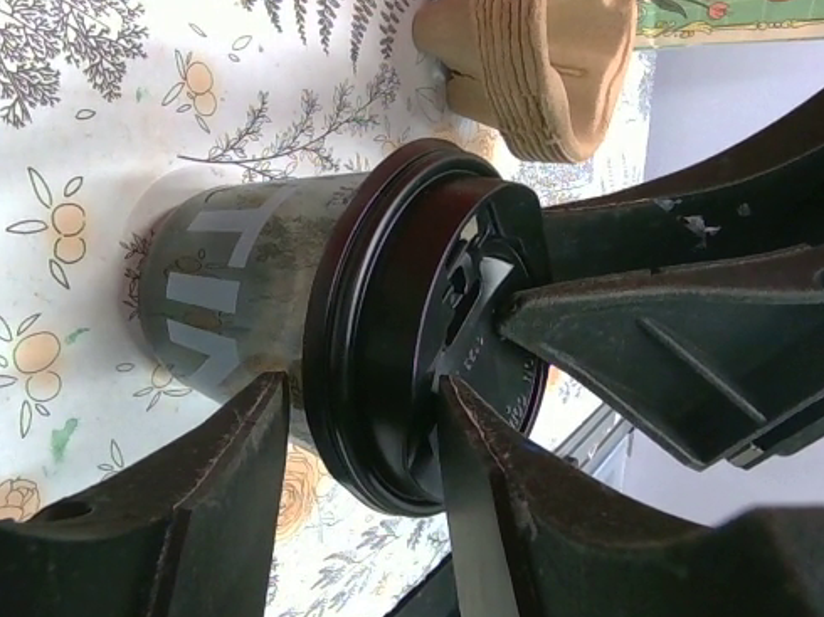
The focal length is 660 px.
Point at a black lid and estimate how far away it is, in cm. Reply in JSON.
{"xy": [438, 237], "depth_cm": 13.7}
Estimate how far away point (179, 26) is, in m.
0.195
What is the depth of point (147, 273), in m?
0.195
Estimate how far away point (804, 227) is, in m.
0.191
